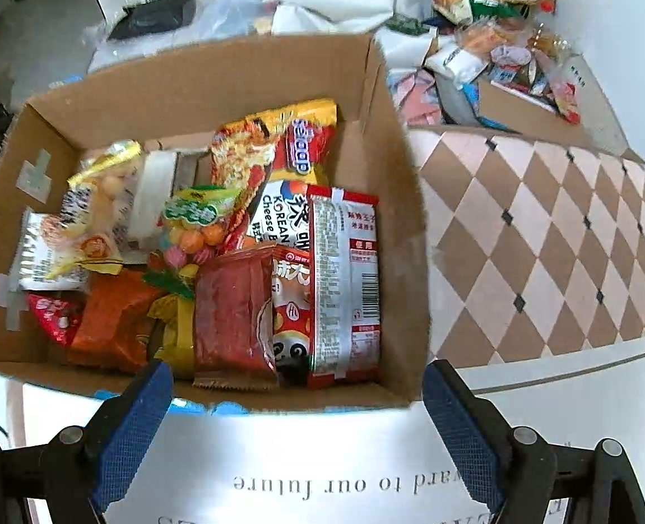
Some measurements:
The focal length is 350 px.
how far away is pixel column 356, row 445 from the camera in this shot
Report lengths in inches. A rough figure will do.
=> 10
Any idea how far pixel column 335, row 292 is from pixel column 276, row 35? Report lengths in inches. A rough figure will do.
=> 8
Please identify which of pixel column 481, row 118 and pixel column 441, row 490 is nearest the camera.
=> pixel column 441, row 490
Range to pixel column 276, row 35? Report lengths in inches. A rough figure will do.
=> 9
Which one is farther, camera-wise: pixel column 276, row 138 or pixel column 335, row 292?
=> pixel column 276, row 138
